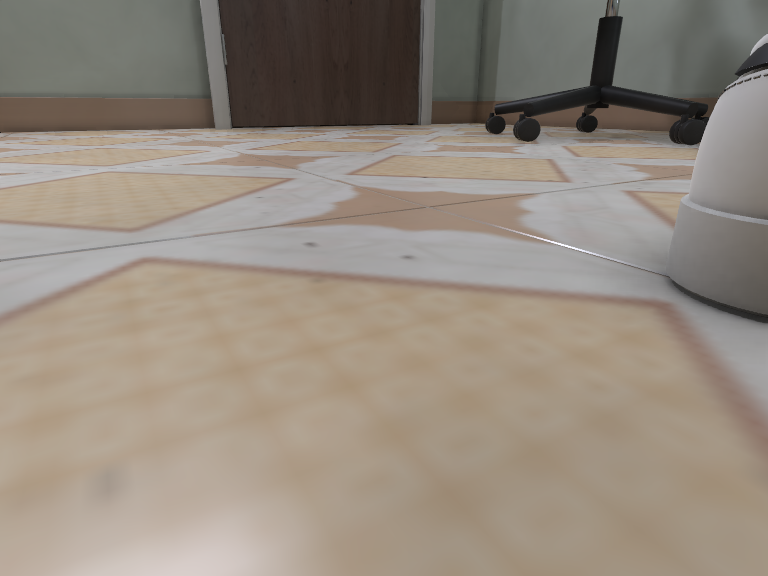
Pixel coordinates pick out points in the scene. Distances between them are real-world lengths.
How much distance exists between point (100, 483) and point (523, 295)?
15.3 centimetres

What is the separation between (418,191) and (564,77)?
1709 mm

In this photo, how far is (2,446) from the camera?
0.10 metres

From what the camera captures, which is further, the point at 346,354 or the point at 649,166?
the point at 649,166

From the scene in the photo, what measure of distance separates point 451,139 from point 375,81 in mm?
889

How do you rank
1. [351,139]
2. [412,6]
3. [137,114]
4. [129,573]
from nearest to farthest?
[129,573] < [351,139] < [137,114] < [412,6]

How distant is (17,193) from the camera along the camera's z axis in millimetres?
415

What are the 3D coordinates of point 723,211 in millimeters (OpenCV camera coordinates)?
(125, -28, 173)

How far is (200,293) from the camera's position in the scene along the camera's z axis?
0.631 feet

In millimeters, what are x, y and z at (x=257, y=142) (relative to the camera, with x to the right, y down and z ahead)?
(-276, -317, 1024)

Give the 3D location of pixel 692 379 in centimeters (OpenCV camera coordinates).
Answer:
(8.6, 2.6, 13.2)

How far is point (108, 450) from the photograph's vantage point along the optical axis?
0.342 ft

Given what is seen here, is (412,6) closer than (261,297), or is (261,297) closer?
(261,297)

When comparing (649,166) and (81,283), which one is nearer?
(81,283)

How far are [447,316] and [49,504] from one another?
12.3cm

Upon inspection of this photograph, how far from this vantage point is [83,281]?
0.21 metres

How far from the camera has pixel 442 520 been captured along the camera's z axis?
0.09 metres

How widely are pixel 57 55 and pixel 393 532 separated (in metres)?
1.84

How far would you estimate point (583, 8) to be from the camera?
1703 millimetres

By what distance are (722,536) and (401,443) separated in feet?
0.20

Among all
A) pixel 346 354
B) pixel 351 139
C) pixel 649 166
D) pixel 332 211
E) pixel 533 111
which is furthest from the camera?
pixel 351 139

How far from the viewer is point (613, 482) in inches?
3.76

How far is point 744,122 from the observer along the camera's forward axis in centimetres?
16.3
